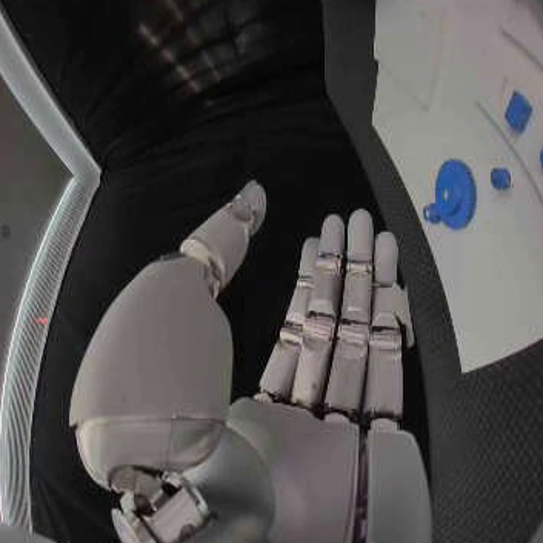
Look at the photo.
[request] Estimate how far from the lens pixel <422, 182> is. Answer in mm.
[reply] ~214 millimeters.
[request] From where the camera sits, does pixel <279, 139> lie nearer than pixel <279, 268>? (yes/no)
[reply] No.
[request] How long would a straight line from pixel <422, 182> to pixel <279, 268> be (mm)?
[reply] ~547 millimeters.
